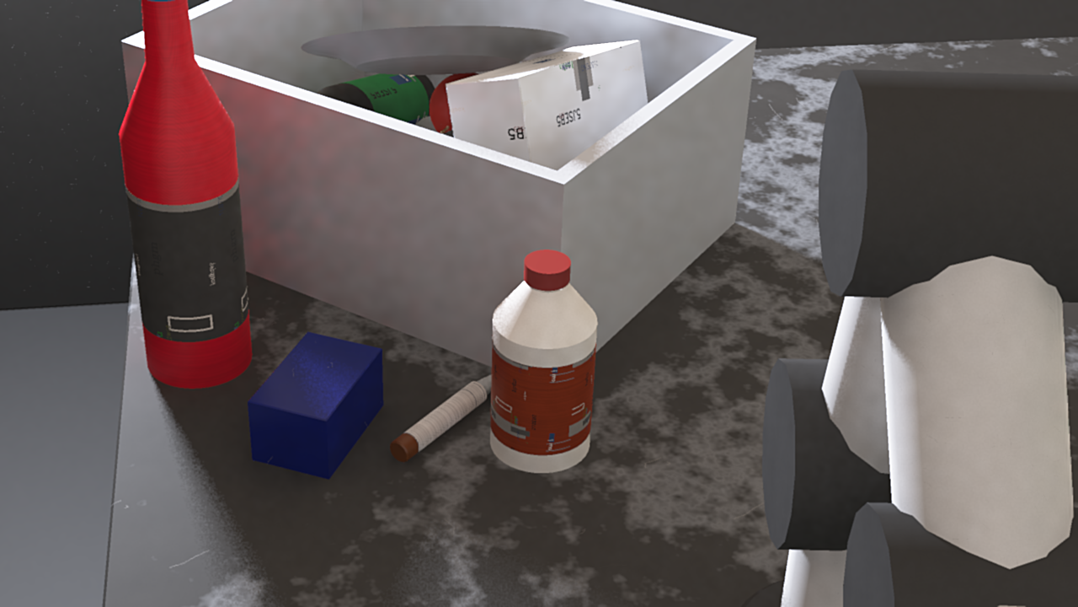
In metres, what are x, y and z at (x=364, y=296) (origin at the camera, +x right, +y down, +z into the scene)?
(-0.133, -0.005, 1.211)

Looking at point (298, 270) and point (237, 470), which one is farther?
point (298, 270)

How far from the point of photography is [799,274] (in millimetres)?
1297

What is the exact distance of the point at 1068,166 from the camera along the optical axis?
2.080 ft

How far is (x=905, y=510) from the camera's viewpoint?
67.5 centimetres

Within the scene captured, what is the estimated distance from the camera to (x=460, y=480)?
3.473 feet

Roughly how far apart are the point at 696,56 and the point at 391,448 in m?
0.438

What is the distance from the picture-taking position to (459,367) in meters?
1.170

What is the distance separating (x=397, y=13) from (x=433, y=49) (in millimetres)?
261

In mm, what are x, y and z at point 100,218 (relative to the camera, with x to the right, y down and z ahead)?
(-736, -142, 2663)

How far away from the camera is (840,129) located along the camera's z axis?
68.3 centimetres

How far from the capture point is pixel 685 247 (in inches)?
50.49

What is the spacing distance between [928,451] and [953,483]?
0.017m

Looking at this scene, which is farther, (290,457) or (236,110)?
(236,110)

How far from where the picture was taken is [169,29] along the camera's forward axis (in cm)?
101.3

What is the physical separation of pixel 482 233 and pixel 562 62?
0.158 meters

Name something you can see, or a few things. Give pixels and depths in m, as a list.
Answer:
- box [316,405]: 1.041 m
- plate [435,48]: 1.198 m

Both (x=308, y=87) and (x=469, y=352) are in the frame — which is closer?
(x=469, y=352)
